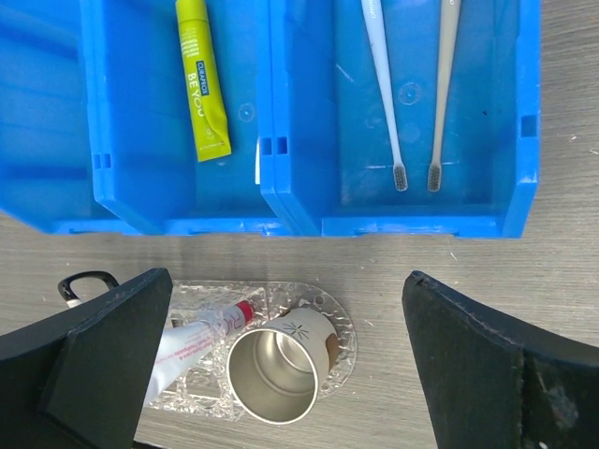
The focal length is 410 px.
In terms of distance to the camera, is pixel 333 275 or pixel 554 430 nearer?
pixel 554 430

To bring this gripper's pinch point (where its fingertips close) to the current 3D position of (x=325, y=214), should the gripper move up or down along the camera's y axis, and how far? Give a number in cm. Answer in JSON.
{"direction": "up", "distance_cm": 2.8}

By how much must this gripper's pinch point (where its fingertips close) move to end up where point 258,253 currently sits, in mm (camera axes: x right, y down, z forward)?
(-34, 10, 254)

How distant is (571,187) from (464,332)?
26.9 cm

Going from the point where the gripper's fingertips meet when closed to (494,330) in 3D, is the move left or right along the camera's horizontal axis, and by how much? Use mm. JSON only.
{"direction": "right", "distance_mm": 49}

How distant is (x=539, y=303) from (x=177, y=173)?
331 millimetres

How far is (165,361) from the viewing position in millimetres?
288

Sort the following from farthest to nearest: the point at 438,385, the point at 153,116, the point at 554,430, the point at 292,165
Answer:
the point at 153,116, the point at 292,165, the point at 438,385, the point at 554,430

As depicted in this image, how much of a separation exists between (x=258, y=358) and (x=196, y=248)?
5.41 inches

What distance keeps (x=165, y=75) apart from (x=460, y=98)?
0.26 m

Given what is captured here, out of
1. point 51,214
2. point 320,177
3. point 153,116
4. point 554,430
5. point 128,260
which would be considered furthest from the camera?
point 128,260

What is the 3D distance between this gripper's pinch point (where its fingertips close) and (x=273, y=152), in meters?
0.14

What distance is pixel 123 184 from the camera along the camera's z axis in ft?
1.06

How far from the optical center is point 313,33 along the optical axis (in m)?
0.30

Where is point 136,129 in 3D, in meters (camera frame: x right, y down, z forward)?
(-0.136, -0.079, 0.334)

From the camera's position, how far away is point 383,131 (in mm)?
347

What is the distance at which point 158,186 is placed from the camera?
36.1cm

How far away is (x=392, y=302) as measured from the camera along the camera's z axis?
0.36m

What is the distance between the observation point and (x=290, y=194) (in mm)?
265

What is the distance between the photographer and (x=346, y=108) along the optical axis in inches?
14.02

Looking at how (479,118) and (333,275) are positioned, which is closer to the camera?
(479,118)

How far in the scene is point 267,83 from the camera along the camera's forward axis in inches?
10.39

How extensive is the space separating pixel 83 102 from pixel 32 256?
0.23 metres

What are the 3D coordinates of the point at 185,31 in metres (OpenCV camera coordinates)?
(-0.106, -0.179, 0.374)

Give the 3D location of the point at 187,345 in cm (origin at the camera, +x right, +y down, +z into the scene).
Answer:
(-8.5, 9.2, 30.5)

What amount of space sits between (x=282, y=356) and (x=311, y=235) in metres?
0.14
